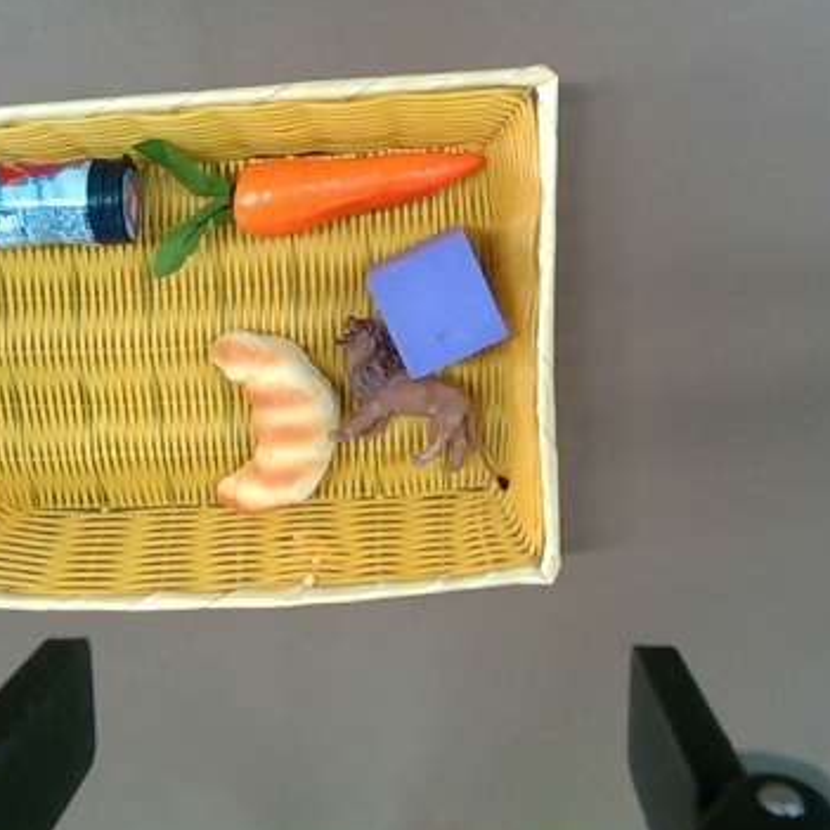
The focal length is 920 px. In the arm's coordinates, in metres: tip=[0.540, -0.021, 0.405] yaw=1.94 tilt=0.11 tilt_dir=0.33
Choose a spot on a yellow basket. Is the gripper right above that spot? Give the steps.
Yellow basket: pixel (190, 105)
Going straight down, the gripper lands at: (407, 303)
Gap right in the image ≈ -0.110 m
Gap up in the image ≈ 0.107 m
Image right, in the arm's axes = (cos(yaw), sin(yaw)) = (cos(1.94), sin(1.94)) = (-0.361, 0.933)
Image up, in the arm's axes = (-sin(yaw), cos(yaw)) = (-0.933, -0.361)
Move = gap right * image right + gap up * image up = -0.110 * (-0.361, 0.933) + 0.107 * (-0.933, -0.361) = (-0.060, -0.141) m
New position = tip + move = (0.540, -0.021) + (-0.060, -0.141) = (0.480, -0.162) m
Length of the move = sqrt((-0.060)^2 + (-0.141)^2) = 0.153 m
Lined up (within 0.02 m)? 0.153 >= 0.02, so no
